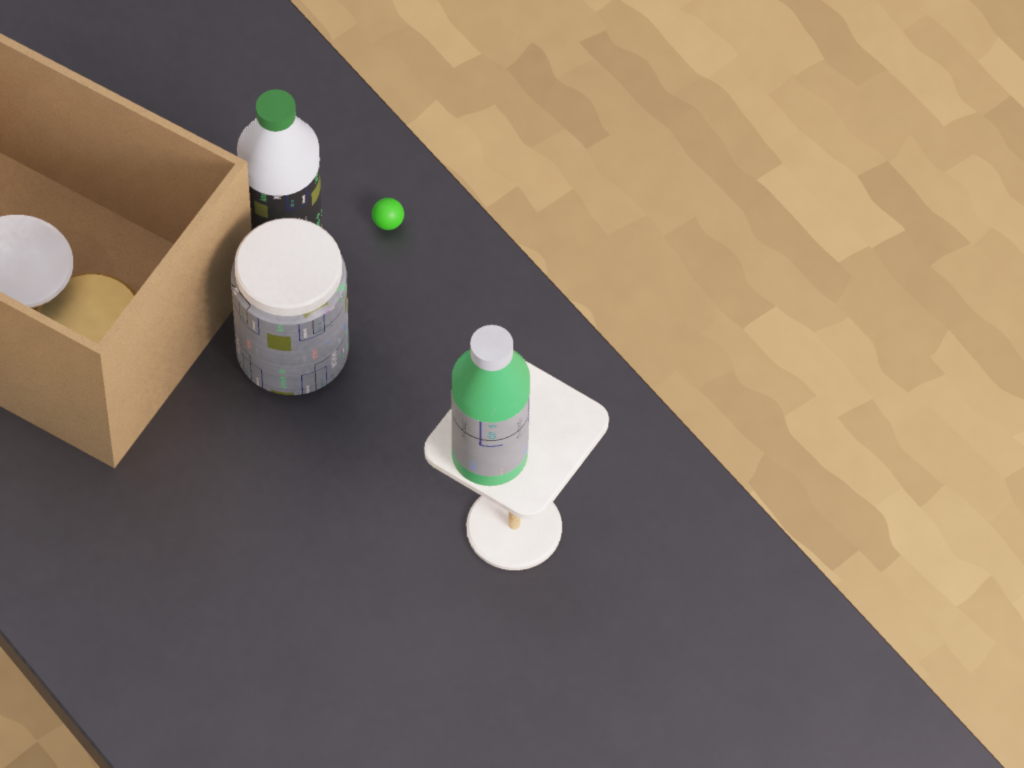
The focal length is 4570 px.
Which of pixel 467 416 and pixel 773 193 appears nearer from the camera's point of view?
pixel 467 416

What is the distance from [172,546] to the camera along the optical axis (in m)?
3.49

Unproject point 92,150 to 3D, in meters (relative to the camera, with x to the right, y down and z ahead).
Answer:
(-0.328, -0.183, 3.575)

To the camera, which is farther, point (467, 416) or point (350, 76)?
point (350, 76)

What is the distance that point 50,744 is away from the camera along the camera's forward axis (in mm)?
4177

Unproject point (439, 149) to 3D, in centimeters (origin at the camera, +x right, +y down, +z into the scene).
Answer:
(-7.2, -23.2, 451.6)

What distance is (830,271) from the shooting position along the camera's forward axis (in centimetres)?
444.9

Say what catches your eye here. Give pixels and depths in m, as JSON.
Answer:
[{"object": "jar", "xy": [290, 306], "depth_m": 3.447}, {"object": "ball", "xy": [387, 213], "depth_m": 3.617}]

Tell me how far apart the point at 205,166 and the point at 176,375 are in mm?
171

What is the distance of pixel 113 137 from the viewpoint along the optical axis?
11.610ft

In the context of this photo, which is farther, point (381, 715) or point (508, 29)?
point (508, 29)

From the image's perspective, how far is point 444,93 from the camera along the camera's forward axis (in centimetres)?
455.0

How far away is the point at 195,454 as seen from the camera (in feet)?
11.58

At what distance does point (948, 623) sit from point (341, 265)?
993 mm

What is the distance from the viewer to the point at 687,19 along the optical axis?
4600mm

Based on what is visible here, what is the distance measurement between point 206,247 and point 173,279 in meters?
0.05

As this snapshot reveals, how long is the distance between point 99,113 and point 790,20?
1245 millimetres

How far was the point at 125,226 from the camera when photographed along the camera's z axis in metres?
3.63
